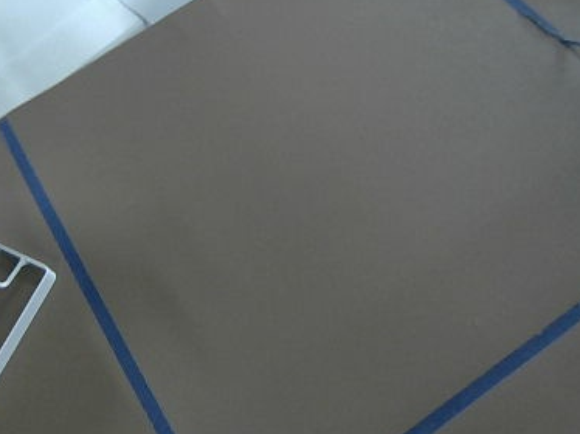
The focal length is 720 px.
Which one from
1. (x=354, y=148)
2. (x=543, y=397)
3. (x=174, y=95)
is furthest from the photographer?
(x=174, y=95)

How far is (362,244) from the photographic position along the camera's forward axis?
0.51 meters

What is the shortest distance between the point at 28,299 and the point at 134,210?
9.9 cm

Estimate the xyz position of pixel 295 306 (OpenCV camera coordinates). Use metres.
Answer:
(0.004, 0.061, 0.498)

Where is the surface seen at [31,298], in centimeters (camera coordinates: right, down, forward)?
(-18.4, 5.8, 51.5)

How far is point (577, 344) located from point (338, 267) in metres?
0.16

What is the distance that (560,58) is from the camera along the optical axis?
0.55 meters

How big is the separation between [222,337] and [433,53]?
274 mm

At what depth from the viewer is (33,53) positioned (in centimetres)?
76.4

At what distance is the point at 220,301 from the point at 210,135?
13.7 cm

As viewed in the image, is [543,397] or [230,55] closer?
[543,397]

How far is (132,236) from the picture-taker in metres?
0.54

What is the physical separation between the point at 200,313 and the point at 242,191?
3.83 inches

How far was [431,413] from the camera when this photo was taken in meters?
0.46

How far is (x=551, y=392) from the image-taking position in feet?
1.48

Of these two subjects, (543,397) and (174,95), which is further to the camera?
(174,95)

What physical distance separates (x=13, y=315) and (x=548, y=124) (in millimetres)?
412

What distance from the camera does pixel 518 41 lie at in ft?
1.84

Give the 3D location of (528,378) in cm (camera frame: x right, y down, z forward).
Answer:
(14.8, 10.1, 45.7)

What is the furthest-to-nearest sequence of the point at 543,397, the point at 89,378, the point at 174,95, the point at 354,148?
the point at 174,95
the point at 354,148
the point at 89,378
the point at 543,397

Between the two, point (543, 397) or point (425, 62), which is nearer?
point (543, 397)

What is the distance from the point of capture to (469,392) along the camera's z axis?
0.46 meters

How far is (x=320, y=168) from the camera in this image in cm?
54.0
